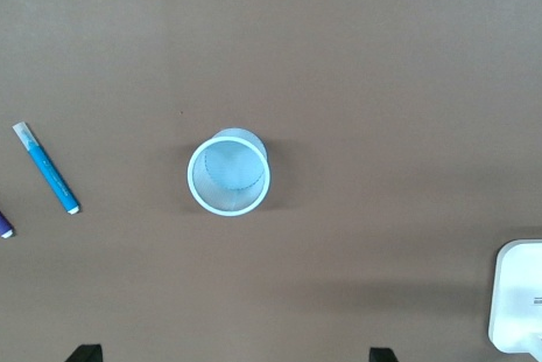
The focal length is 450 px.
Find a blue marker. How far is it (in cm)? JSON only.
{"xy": [30, 143], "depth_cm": 57.8}
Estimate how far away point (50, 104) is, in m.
0.571
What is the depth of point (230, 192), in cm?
57.1
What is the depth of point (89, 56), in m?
0.554
